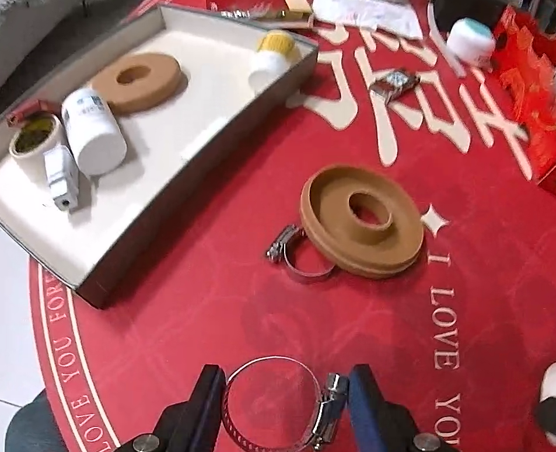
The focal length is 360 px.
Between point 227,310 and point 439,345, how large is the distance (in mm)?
135

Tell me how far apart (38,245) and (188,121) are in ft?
0.498

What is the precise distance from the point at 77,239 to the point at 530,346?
33.3cm

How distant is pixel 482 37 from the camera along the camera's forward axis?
356 mm

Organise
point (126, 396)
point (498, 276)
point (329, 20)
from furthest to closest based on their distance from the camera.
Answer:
point (329, 20) > point (498, 276) > point (126, 396)

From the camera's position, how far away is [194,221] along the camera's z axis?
23.6 centimetres

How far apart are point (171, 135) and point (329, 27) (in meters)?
0.259

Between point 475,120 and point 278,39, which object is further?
point 475,120

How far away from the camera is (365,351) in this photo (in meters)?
0.198

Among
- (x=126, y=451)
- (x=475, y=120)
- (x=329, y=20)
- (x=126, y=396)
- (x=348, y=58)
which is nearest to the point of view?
(x=126, y=451)

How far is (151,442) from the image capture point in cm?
6.9

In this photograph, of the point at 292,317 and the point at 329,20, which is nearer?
the point at 292,317

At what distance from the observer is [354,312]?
8.28 inches

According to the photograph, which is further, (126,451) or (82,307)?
(82,307)

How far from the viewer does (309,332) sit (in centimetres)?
20.2

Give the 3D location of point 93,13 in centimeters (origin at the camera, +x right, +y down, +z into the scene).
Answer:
(-83.2, -101.5, 128.0)

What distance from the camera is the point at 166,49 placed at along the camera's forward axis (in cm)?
34.6

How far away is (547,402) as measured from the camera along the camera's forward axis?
0.439ft

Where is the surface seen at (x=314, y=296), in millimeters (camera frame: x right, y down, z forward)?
(22, 43, 214)

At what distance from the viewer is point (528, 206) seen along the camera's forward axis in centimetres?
27.4

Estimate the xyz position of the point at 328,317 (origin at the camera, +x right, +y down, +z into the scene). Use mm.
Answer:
(30, 54, 207)

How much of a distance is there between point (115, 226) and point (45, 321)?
0.080 metres

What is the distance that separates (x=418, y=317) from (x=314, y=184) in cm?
10.8
